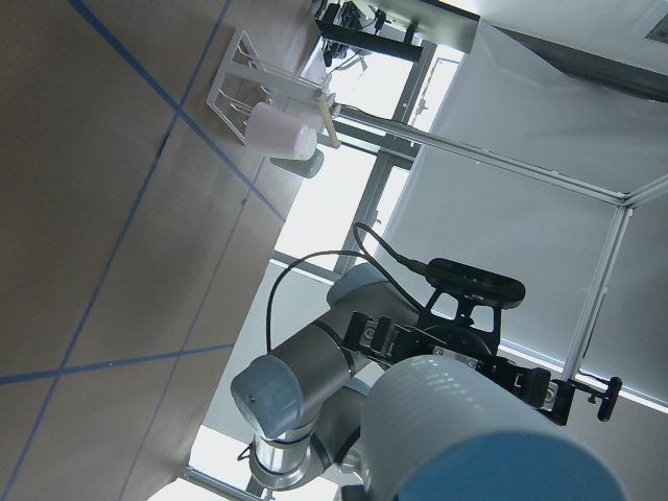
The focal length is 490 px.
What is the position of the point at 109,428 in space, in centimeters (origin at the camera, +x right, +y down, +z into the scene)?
(-39.2, 30.4, 84.2)

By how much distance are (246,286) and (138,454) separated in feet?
1.598

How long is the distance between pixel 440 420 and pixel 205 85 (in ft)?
2.324

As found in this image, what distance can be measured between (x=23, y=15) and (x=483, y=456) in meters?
0.490

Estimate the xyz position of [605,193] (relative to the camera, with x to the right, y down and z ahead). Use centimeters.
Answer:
(76.9, -17.0, 137.5)

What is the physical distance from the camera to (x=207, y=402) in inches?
53.34

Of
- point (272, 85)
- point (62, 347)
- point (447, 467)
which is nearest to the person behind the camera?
point (447, 467)

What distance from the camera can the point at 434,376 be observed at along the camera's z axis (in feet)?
0.554

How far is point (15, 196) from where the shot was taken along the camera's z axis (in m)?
0.473

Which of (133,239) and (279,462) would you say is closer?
(279,462)

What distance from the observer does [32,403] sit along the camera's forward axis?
2.002ft

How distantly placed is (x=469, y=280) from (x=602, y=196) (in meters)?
1.169

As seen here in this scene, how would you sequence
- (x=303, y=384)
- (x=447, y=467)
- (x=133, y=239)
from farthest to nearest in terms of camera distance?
(x=133, y=239), (x=303, y=384), (x=447, y=467)

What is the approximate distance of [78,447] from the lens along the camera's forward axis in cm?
76.3

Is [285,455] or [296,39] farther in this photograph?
[296,39]

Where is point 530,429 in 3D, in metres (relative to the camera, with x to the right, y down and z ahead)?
(0.053, 0.048, 0.132)

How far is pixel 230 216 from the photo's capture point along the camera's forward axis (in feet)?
3.371

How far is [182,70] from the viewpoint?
668 millimetres

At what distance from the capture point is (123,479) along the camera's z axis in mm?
985

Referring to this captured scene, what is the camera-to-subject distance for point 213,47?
0.723m

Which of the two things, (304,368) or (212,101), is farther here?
(212,101)

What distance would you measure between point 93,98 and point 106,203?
0.451 ft

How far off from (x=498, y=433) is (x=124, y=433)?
941 mm
